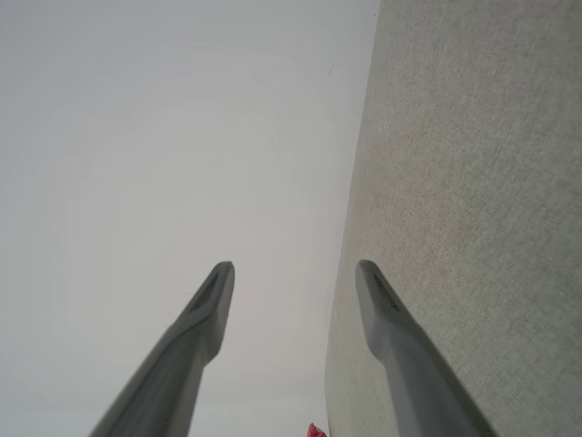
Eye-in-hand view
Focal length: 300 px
[request] Please report the distance between the lens and the surface at 514,132.
[reply] approx. 14.2 cm
[request] Let me know the depth of the surface at 152,226.
[reply] approx. 65.4 cm
[request] Tell me if the surface at 482,303 is beyond 30 cm from the camera. True or false?
[reply] false
[request] Tell me which of the surface at 542,296 and the surface at 431,152 sits nearer to the lens.
[reply] the surface at 542,296
